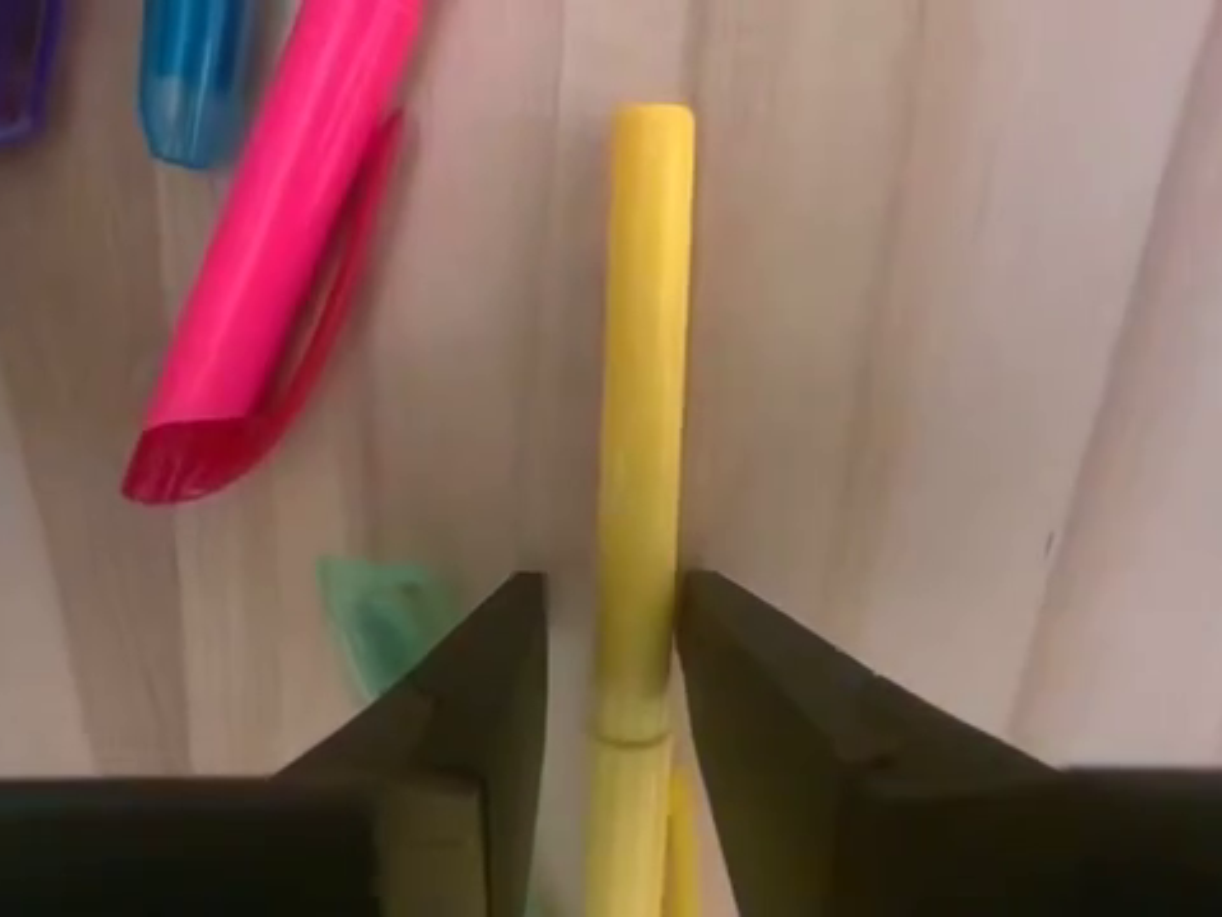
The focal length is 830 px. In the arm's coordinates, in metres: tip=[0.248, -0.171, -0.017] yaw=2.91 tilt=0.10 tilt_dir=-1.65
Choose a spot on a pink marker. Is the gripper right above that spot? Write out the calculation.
Pink marker: at (286, 230)
Going straight down, the gripper lands at: (622, 604)
Gap right in the picture ≈ -0.038 m
Gap up in the picture ≈ 0.048 m
Picture right, in the arm's axes = (cos(yaw), sin(yaw)) = (cos(2.91), sin(2.91)) = (-0.973, 0.230)
Picture up, in the arm's axes = (-sin(yaw), cos(yaw)) = (-0.230, -0.973)
Move = gap right * picture right + gap up * picture up = -0.038 * (-0.973, 0.230) + 0.048 * (-0.230, -0.973) = (0.026, -0.055) m
Target = tip + move = (0.248, -0.171) + (0.026, -0.055) = (0.274, -0.226) m
Distance to move = sqrt(0.026^2 + (-0.055)^2) = 0.061 m
Lined up (within 0.02 m)? 0.061 >= 0.02, so no
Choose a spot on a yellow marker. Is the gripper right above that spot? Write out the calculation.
Yellow marker: at (642, 406)
Going straight down, the gripper lands at: (622, 604)
Gap right in the picture ≈ 0.001 m
Gap up in the picture ≈ 0.029 m
Picture right, in the arm's axes = (cos(yaw), sin(yaw)) = (cos(2.91), sin(2.91)) = (-0.973, 0.230)
Picture up, in the arm's axes = (-sin(yaw), cos(yaw)) = (-0.230, -0.973)
Move = gap right * picture right + gap up * picture up = 0.001 * (-0.973, 0.230) + 0.029 * (-0.230, -0.973) = (-0.008, -0.028) m
Target = tip + move = (0.248, -0.171) + (-0.008, -0.028) = (0.240, -0.199) m
Distance to move = sqrt((-0.008)^2 + (-0.028)^2) = 0.029 m
Lined up (within 0.02 m)? 0.029 >= 0.02, so no
